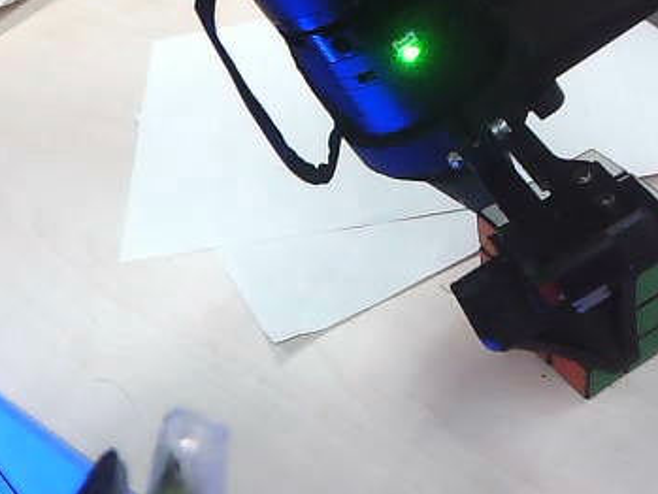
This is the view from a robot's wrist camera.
Estimate the physical length of the paper located at (x=302, y=283) from the picture. (in inches) Format: JSON
Answer:
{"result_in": 3.8}
